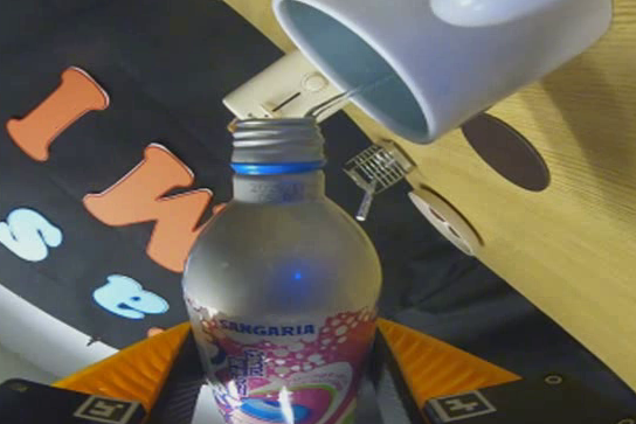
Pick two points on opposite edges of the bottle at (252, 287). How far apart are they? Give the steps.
Real span ≈ 5.7 cm
Edge pixels: (182, 287), (380, 287)
Span in the image = 380 - 182 = 198 px
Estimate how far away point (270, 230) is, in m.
0.101
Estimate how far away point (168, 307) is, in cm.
91.3
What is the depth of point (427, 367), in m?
0.094
